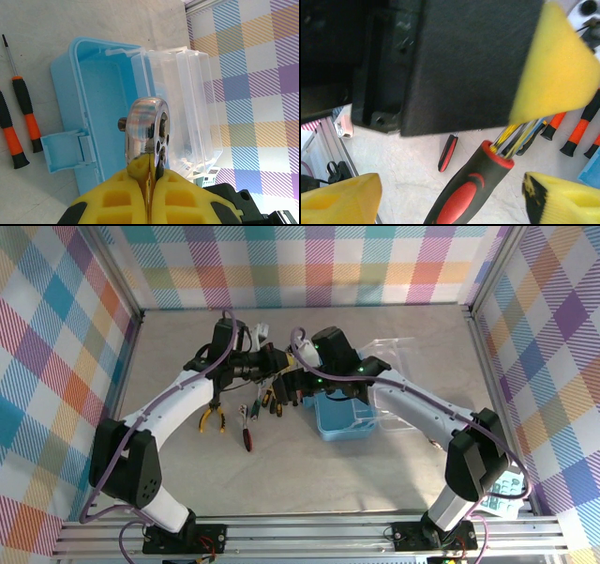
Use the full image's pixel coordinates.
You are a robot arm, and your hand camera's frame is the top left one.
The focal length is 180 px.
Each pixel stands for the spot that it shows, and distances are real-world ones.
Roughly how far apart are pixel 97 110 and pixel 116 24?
18.5cm

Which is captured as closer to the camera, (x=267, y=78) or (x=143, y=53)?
(x=143, y=53)

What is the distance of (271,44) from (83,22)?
591 mm

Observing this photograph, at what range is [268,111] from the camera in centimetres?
61.6

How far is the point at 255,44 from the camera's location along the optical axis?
619mm

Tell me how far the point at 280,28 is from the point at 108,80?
585 millimetres

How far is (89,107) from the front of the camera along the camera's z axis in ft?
0.99

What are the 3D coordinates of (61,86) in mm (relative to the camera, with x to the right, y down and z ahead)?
(-112, -35, 240)

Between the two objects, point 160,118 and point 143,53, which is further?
point 143,53

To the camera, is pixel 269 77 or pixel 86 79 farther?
pixel 269 77

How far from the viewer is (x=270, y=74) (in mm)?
603

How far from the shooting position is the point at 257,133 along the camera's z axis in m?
0.64

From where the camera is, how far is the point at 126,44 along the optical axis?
0.28 m

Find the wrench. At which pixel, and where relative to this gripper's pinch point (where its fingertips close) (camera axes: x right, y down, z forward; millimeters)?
(145, 123), offset (-1, -31, -17)

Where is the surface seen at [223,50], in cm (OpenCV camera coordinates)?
(28.7, -23.4, 68.1)

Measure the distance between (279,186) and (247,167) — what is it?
111mm

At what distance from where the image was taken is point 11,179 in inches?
8.26

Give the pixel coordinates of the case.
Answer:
(74, 61)

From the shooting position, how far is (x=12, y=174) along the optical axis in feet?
0.69
